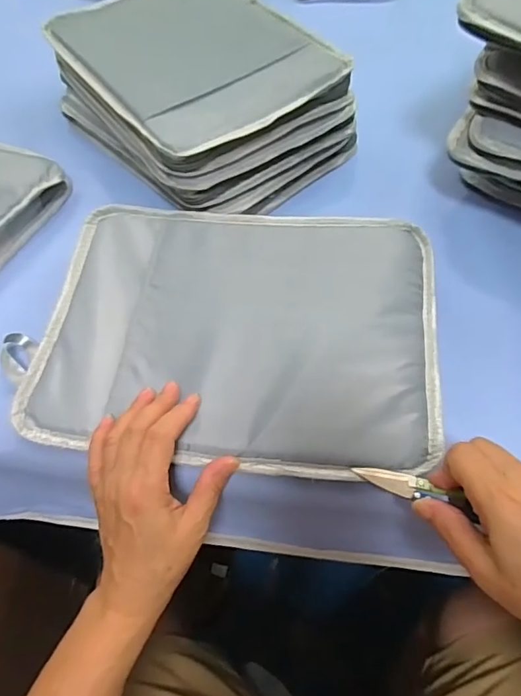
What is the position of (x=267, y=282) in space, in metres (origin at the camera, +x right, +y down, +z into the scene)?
(0.006, -0.057, 0.418)

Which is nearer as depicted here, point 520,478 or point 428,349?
point 520,478

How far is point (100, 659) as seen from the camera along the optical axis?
0.960ft

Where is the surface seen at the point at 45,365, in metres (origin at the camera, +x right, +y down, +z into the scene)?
(-0.170, 0.014, 0.382)

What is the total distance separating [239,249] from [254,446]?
0.585 ft

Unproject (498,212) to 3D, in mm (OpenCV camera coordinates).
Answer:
(253, -144, 503)

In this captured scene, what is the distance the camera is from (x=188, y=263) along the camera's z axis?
16.50 inches

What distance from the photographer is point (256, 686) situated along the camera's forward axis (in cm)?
51.7

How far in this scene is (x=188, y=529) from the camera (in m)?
0.321

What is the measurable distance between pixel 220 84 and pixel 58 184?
0.201 metres

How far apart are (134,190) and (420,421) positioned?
0.381m

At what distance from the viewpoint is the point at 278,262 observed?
42.5cm

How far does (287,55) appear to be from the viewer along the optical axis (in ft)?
1.687

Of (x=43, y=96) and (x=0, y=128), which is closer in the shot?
(x=0, y=128)

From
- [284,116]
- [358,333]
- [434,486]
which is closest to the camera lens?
[434,486]

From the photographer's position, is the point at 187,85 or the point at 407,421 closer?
the point at 407,421

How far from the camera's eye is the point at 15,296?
0.451m

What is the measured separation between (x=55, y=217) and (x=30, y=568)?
1.458 feet

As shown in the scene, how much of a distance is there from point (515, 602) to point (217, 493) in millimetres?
188

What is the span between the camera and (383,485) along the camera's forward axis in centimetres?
32.4

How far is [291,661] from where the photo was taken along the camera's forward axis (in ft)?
2.552

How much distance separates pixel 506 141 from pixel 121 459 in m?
0.423

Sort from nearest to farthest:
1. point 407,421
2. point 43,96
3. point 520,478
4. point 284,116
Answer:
point 520,478 → point 407,421 → point 284,116 → point 43,96
